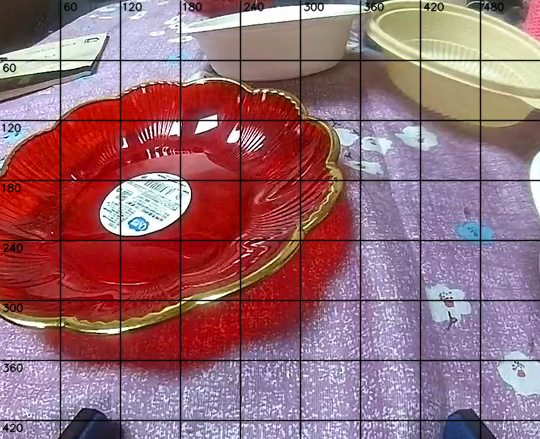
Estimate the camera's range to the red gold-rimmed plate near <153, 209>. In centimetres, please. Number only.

17.2

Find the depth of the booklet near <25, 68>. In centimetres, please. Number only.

33.5

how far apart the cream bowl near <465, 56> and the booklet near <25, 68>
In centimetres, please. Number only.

41.0

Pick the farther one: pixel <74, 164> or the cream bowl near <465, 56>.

cream bowl near <465, 56>

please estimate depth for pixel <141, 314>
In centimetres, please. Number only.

10.5

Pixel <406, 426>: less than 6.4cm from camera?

no

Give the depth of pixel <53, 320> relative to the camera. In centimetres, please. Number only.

10.3

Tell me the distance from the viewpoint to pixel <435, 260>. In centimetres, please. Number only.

15.0

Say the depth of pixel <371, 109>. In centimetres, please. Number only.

23.8

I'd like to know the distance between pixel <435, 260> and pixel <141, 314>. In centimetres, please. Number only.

11.3

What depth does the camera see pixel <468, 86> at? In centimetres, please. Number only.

19.5

